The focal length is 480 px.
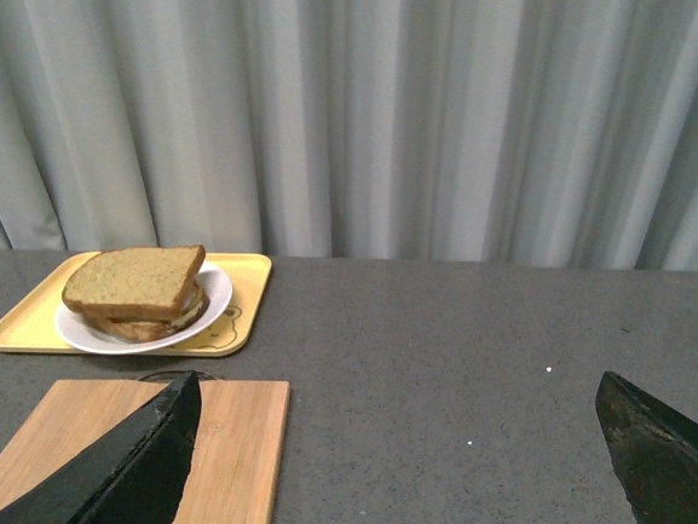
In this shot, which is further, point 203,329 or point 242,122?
point 242,122

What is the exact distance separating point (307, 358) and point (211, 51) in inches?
15.75

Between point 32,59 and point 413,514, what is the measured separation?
2.275 feet

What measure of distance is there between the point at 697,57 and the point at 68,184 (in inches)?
33.63

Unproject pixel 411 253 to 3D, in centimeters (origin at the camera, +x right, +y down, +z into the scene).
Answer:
(10.2, -1.3, 78.5)

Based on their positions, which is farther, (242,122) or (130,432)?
(242,122)

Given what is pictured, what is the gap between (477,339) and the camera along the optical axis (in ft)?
1.858

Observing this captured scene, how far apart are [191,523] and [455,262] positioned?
51.6 centimetres

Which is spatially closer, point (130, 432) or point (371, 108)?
point (130, 432)

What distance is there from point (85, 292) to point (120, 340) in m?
0.066

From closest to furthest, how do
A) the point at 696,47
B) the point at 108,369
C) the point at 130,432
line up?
the point at 130,432 < the point at 108,369 < the point at 696,47

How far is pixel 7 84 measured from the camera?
0.652 m

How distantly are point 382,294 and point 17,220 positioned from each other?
56.7 cm

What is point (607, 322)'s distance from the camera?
595mm

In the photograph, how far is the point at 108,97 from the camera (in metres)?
0.635

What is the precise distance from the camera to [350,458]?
41.9 cm

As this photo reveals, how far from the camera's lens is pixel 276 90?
25.38 inches

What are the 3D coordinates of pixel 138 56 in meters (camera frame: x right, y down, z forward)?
(-0.275, -0.268, 0.632)

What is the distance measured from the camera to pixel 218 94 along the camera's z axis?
25.04 inches

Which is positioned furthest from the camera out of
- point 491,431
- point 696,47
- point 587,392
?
point 696,47

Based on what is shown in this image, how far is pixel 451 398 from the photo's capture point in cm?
48.0

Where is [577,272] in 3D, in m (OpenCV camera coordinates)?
(0.336, 0.016, 0.704)

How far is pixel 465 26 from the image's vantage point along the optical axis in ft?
2.009
